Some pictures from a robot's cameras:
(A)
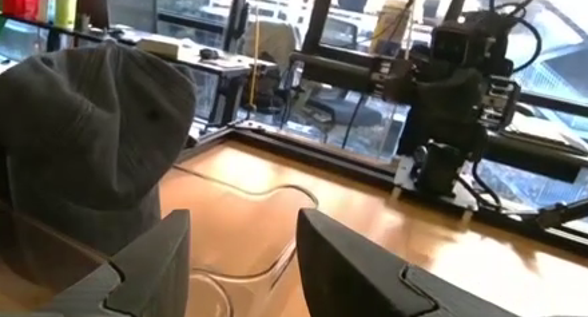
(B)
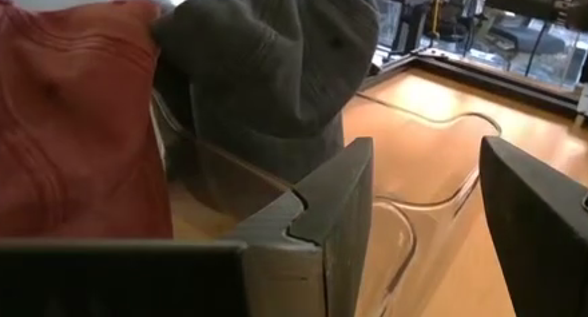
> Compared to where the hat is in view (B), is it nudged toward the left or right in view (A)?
left
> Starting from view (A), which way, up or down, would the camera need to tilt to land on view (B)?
down
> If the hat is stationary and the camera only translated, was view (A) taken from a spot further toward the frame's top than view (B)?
yes
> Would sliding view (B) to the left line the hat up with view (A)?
yes
